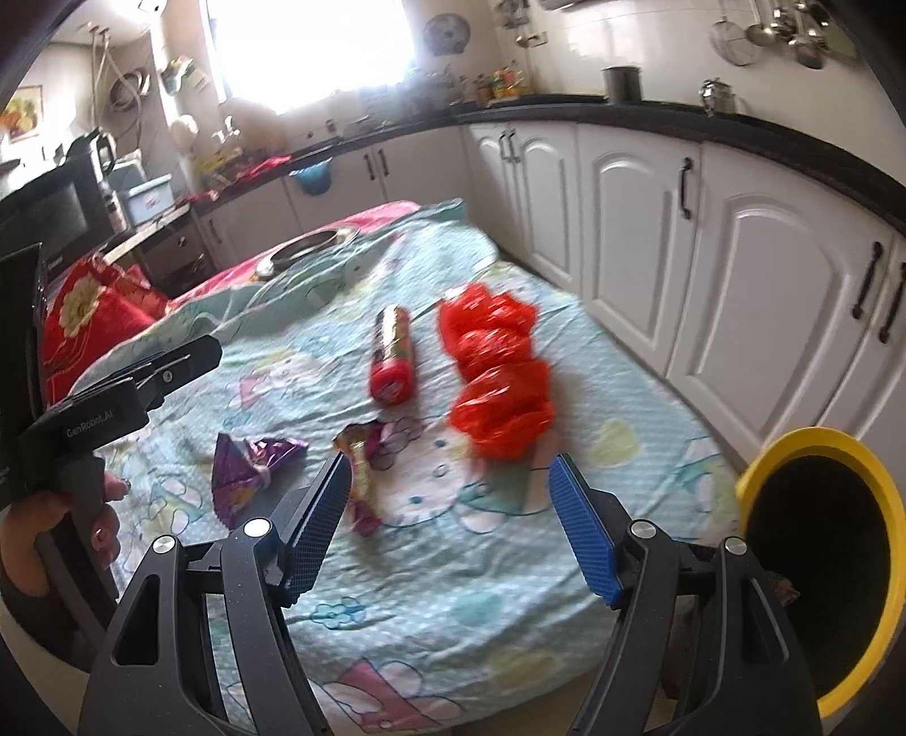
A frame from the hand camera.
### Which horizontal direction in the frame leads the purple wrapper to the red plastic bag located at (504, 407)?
Right.

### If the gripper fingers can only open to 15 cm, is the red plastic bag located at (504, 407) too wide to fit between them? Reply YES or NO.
NO.

